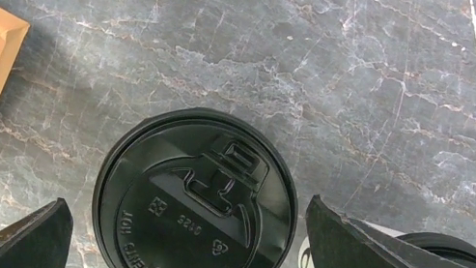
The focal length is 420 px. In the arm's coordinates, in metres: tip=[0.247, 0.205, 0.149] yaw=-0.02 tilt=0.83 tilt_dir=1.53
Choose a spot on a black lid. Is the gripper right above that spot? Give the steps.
Black lid: at (195, 209)
Spot straight below the gripper: (187, 198)
Gap right in the image ≈ 0.003 m
Gap up in the image ≈ -0.005 m
Image right, in the arm's axes = (cos(yaw), sin(yaw)) = (cos(-0.02), sin(-0.02)) = (1.000, -0.020)
Image up, in the arm's axes = (-sin(yaw), cos(yaw)) = (0.020, 1.000)
Move = gap right × image right + gap up × image up = 0.003 × (1.000, -0.020) + (-0.005) × (0.020, 1.000) = (0.003, -0.005) m
Target = tip + move = (0.247, 0.205) + (0.003, -0.005) = (0.250, 0.200) m
Distance to move = √(0.003² + (-0.005)²) = 0.006 m
Lined up (within 0.02 m)? 0.006 < 0.02, so yes
